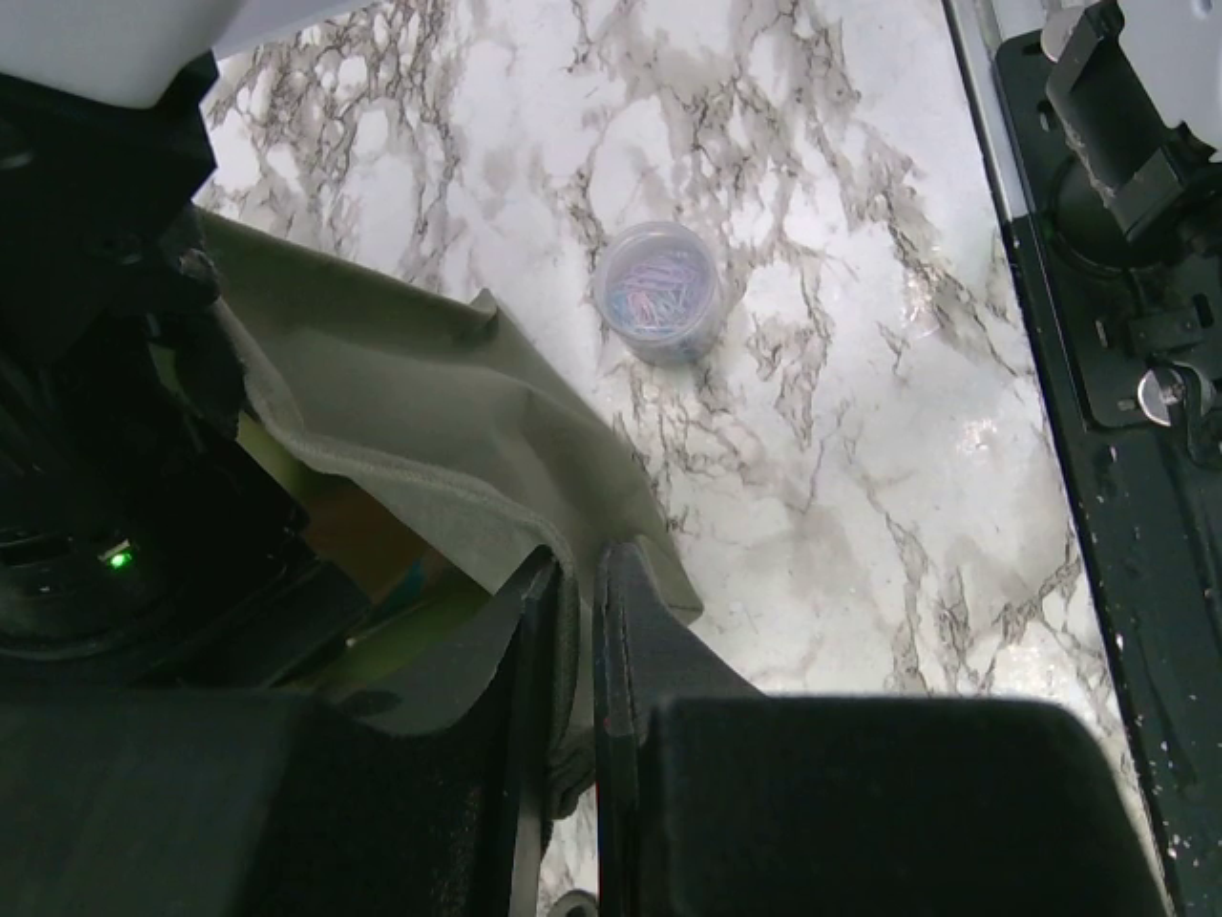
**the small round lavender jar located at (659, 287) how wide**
6.3 cm

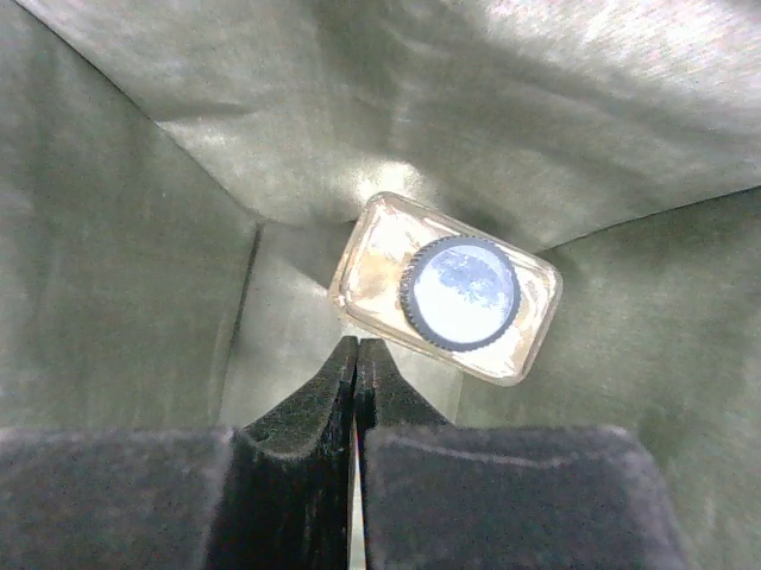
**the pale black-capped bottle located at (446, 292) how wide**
3.4 cm

